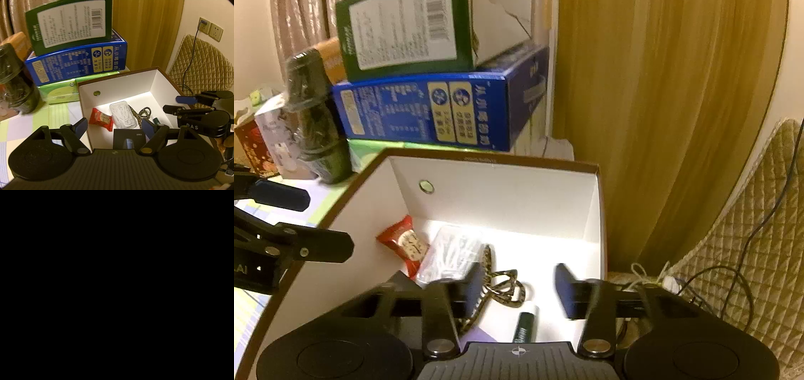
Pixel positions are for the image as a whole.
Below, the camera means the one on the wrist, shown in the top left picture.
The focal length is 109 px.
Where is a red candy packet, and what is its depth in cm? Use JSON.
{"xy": [101, 119], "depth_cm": 28.0}
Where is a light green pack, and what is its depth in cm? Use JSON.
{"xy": [61, 93], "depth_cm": 31.2}
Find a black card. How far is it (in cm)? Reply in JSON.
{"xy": [128, 137], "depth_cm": 24.1}
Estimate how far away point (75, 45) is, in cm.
23.2
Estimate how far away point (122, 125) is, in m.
0.283
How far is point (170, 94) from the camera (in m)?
0.293
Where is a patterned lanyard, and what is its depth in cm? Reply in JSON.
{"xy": [142, 113], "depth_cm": 32.8}
